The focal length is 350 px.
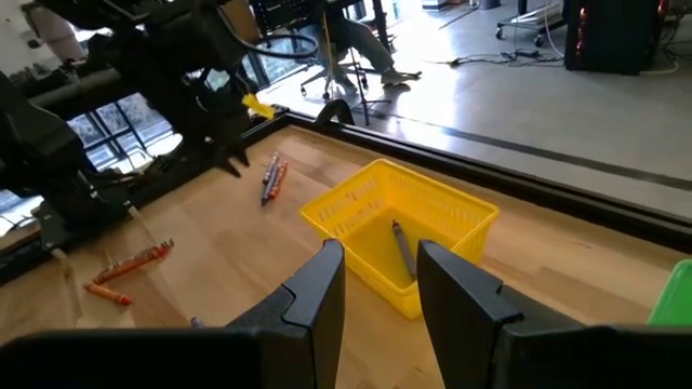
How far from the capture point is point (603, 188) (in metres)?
1.530

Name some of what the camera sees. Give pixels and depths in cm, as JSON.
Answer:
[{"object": "yellow bin", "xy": [400, 233], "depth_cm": 35.8}]

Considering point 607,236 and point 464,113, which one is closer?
point 607,236

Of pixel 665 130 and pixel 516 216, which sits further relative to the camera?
pixel 665 130

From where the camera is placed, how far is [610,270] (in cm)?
27.7

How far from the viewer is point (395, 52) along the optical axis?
3834 mm

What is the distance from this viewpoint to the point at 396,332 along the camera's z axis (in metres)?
0.281

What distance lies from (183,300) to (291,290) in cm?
35.2

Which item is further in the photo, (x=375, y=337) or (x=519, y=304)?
(x=375, y=337)

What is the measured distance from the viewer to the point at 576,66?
8.158 feet

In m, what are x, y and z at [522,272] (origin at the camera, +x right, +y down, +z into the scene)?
(0.144, 0.067, 0.296)

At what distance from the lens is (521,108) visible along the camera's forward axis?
2243 millimetres

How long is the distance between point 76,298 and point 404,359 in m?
0.397

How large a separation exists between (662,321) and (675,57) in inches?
117.58

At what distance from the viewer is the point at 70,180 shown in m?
0.490

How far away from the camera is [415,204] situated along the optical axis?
36.5 centimetres

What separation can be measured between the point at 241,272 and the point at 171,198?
0.849ft

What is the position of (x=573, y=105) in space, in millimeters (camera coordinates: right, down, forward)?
(1348, -542, 2125)
